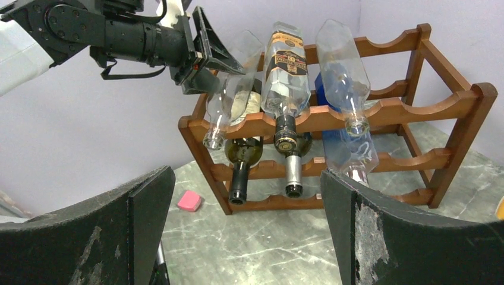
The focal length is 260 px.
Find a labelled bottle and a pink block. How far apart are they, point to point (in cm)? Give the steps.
Labelled bottle: at (286, 88), depth ≈ 38.1 cm
Pink block: at (189, 202), depth ≈ 60.4 cm
Offset across the image ≈ 29.8 cm
Depth offset = 60.4 - 38.1 = 22.3 cm
Distance = √(offset across the image² + depth offset²) = √(29.8² + 22.3²) = 37.2 cm
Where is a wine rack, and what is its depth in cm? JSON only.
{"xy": [466, 107], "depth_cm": 33.9}
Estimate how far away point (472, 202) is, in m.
0.488
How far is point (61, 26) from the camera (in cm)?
26.9
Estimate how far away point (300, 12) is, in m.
0.652
